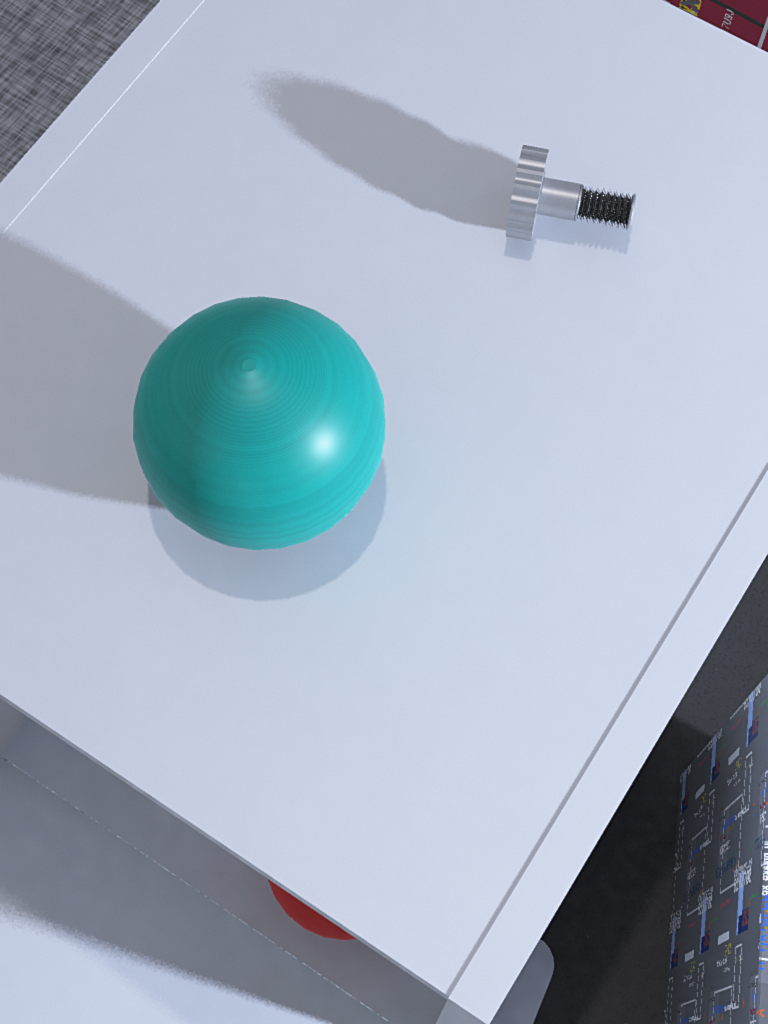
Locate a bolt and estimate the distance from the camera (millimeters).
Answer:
(558, 198), 467 millimeters

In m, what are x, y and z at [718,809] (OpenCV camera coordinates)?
(0.140, 0.125, 0.631)

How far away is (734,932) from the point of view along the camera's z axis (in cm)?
56.8

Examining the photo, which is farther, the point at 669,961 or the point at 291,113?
the point at 669,961

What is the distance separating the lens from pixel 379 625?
0.44m

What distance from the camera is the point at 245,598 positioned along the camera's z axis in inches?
17.28

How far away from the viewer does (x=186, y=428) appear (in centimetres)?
39.0

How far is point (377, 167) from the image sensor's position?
1.622 feet

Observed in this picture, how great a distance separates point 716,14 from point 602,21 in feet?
0.76

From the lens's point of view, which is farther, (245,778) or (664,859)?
(664,859)

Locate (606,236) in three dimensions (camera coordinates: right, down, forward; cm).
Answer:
(7.2, -8.9, 48.4)

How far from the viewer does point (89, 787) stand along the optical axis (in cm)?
72.7

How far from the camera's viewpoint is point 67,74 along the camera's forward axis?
179.8 cm

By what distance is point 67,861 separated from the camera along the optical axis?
726 mm

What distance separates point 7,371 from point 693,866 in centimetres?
38.5

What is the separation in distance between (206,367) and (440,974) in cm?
17.2

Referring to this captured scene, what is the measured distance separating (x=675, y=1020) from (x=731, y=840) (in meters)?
0.12

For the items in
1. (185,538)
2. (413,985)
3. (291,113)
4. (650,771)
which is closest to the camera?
(185,538)
